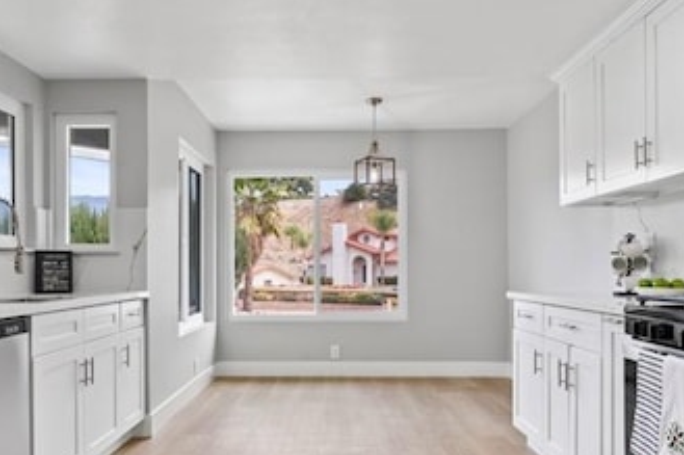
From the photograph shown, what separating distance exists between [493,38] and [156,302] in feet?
8.91

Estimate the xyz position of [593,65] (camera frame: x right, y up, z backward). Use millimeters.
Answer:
(1365, 872, -3535)

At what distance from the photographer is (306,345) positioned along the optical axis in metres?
6.30

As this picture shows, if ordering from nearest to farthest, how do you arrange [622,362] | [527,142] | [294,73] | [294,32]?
[622,362], [294,32], [294,73], [527,142]

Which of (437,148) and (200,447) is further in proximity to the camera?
(437,148)

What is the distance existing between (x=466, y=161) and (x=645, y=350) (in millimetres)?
4377

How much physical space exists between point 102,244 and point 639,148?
10.7ft

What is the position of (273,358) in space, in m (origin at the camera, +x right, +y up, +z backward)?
(-0.70, -1.34, -6.26)

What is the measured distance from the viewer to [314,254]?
21.1 ft

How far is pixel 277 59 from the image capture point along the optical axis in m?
3.92

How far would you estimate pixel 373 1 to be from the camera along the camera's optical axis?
3.09 metres

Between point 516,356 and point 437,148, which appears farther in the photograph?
point 437,148

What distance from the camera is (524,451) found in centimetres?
369

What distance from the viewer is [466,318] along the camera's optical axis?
632 centimetres

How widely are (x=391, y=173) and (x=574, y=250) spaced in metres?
2.04

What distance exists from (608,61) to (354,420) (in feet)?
9.21

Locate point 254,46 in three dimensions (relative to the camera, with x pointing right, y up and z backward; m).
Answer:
(-0.51, 1.03, -3.70)

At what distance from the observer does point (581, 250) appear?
4.60 meters

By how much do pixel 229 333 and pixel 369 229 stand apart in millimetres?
1768

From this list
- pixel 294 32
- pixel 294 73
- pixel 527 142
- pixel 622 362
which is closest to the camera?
pixel 622 362

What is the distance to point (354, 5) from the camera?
3.14 metres

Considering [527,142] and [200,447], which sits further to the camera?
[527,142]

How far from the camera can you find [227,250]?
630cm
